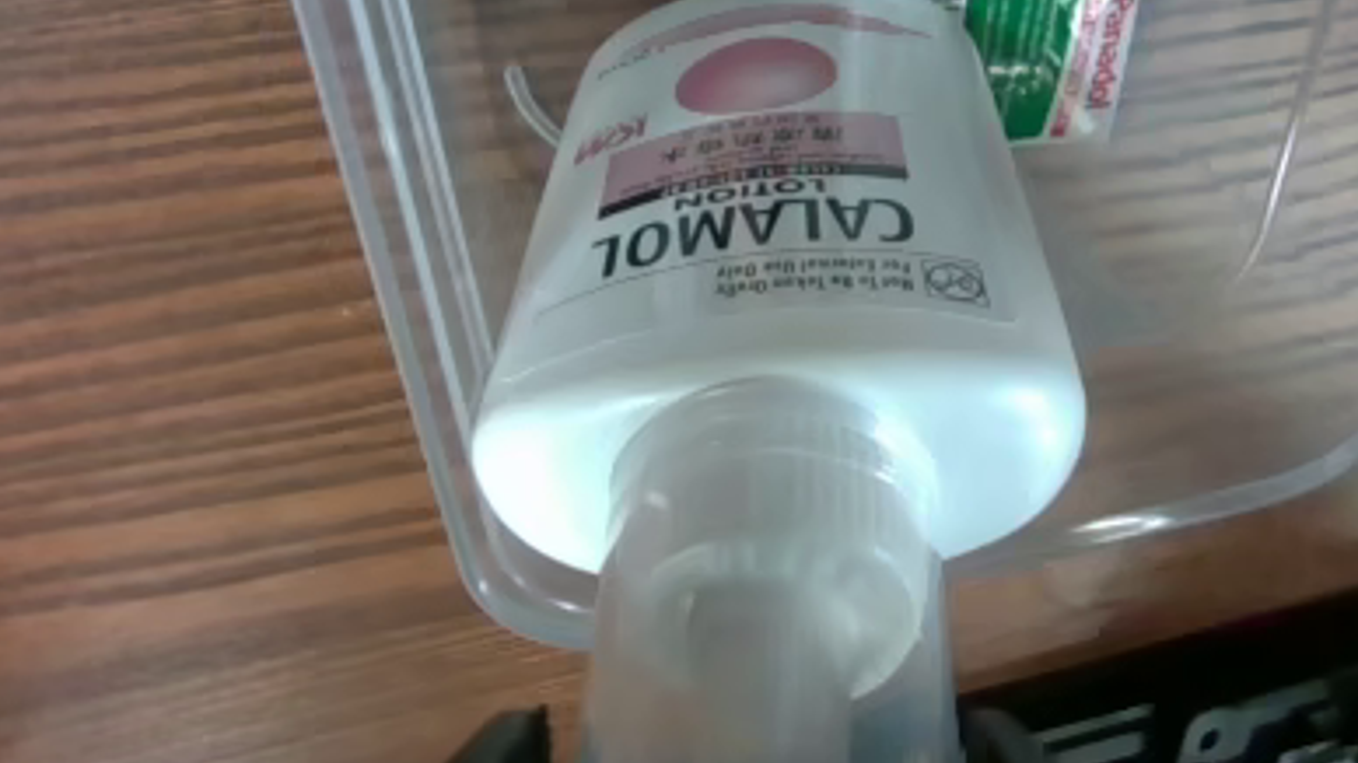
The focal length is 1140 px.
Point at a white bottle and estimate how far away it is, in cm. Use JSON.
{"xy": [782, 414], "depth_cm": 10.1}
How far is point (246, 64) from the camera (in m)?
0.188
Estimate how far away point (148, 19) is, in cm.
18.1
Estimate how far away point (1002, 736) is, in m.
0.086
